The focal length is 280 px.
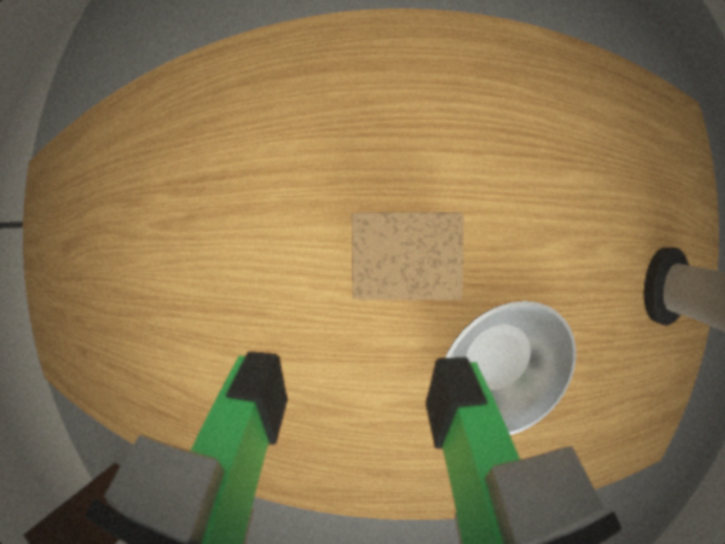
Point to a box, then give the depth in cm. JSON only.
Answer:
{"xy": [408, 255], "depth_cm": 16.4}

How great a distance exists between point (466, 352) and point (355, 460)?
0.170m

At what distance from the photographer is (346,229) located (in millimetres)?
234

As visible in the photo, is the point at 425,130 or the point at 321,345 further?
the point at 321,345

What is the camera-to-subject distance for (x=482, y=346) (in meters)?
0.226

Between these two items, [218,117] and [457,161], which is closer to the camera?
[457,161]

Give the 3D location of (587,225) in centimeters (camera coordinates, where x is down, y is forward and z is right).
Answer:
(-4.4, 20.5, 21.3)

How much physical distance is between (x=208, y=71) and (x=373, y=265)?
301 millimetres

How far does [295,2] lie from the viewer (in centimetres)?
103.5

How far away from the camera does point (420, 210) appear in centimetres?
22.5

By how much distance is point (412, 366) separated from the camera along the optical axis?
0.239 metres

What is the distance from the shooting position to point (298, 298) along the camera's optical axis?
9.67 inches

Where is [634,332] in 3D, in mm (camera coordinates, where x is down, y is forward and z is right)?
(68, 205, 304)

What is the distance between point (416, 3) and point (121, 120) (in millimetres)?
1504

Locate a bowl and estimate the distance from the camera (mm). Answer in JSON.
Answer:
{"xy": [520, 359], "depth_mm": 222}

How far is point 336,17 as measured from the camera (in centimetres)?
21.1

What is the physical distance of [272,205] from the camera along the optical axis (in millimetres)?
240

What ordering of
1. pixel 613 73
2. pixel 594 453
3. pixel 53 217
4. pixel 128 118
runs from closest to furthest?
pixel 613 73 < pixel 594 453 < pixel 128 118 < pixel 53 217

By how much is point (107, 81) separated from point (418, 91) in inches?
109.48
